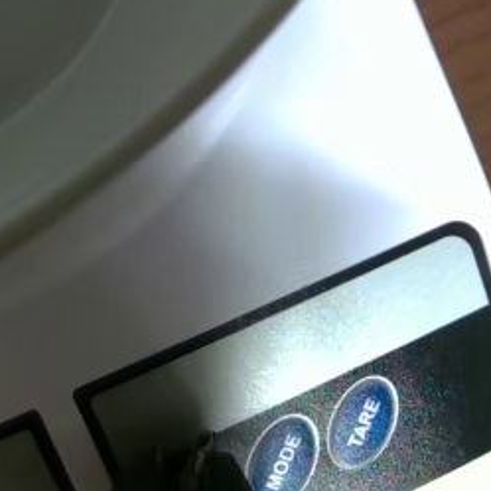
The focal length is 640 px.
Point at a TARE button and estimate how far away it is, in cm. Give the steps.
Location: (367, 411)
Opposite edges: (341, 465), (385, 379)
Apparent size = √((385 − 341)² + (465 − 379)²) = 97 px
Real size ≈ 1.5 cm
Distance from the camera = focal length × real size ÷ apparent size = 640 × 1.5 ÷ 97 = 9.9 cm
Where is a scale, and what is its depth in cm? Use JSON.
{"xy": [284, 310], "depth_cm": 9.8}
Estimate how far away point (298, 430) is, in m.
0.100
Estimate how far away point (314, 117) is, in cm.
9.8
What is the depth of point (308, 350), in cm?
9.9
